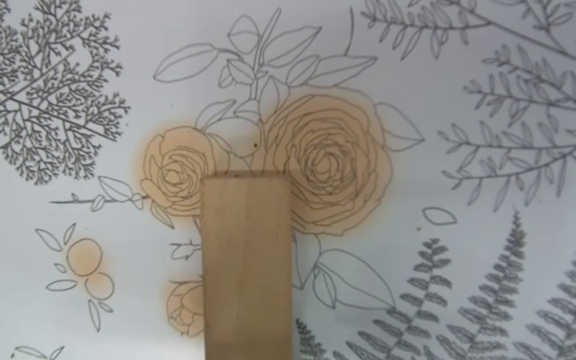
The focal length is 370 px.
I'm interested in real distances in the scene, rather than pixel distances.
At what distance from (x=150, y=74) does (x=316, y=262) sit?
0.242 ft

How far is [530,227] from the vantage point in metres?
0.114

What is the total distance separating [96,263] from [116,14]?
0.074 meters

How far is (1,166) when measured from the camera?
0.111m

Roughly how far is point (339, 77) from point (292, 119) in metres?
0.017

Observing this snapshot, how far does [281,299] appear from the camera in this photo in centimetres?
10.0

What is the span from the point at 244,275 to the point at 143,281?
0.038 metres

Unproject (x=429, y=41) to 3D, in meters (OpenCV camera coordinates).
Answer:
(0.038, -0.036, 0.109)

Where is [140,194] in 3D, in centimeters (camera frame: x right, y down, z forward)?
(-4.7, 0.4, 11.2)

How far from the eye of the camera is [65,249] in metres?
0.114

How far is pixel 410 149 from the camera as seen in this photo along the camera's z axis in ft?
0.366

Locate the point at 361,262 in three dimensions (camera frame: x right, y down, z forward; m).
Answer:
(0.021, 0.023, 0.115)

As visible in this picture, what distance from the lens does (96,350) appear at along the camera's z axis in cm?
11.7

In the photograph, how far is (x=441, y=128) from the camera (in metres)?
0.111

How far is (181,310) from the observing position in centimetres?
11.6

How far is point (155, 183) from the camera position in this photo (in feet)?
0.368

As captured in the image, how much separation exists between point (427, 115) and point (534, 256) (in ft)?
0.155

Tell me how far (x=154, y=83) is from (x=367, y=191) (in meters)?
0.071
